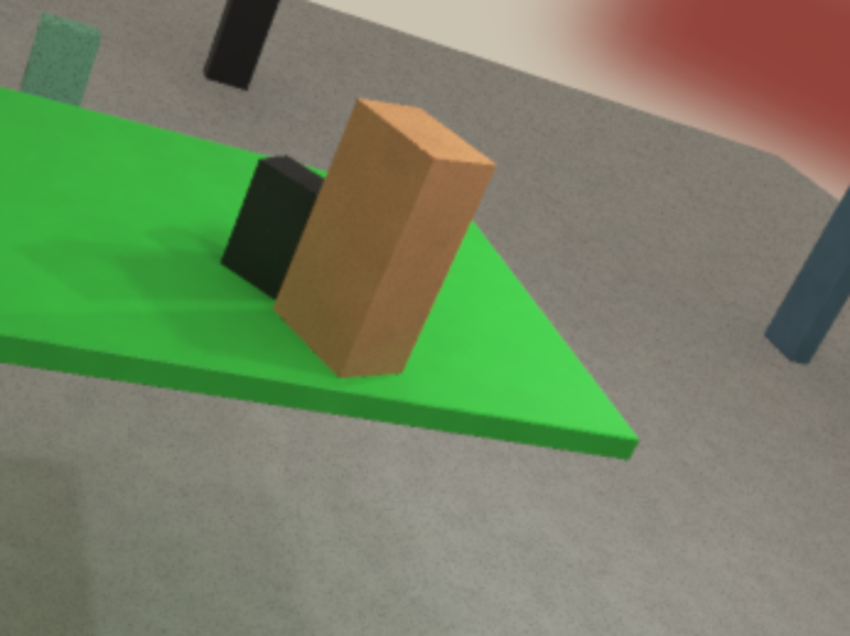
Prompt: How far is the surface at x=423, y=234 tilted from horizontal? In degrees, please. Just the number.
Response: 90

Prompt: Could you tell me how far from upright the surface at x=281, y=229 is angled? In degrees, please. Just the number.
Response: 0

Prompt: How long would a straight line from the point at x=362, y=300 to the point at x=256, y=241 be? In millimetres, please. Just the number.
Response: 173

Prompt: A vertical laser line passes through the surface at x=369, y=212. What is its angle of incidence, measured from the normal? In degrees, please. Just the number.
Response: 90

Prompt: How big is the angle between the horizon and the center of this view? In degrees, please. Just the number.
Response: 23

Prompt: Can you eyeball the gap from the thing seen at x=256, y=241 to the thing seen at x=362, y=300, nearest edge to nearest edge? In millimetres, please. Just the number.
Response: 17

